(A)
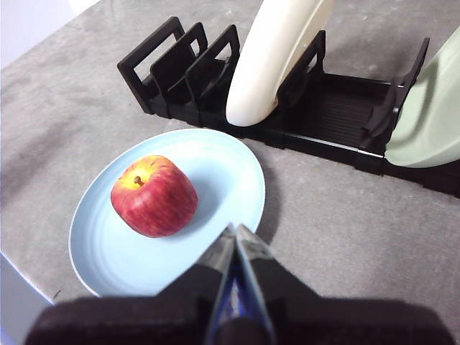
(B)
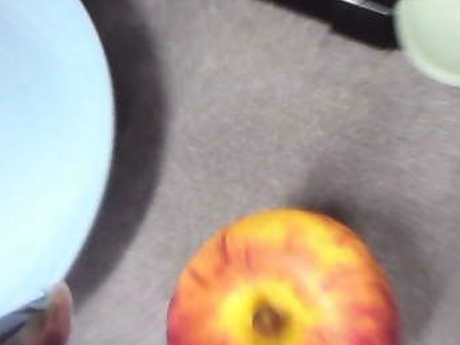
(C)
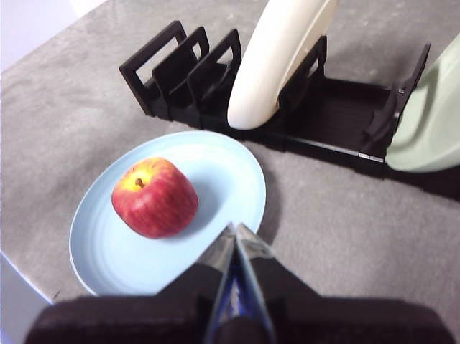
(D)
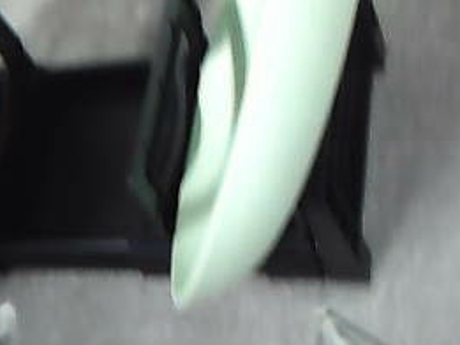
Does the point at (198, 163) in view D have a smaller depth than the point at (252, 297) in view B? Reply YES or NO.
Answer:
NO
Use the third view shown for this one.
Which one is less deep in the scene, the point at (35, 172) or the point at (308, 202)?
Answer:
point at (308, 202)
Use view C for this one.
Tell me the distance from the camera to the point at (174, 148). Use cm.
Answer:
38.2
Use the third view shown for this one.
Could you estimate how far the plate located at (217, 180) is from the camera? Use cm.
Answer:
34.6
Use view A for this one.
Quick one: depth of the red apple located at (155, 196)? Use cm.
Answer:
25.7
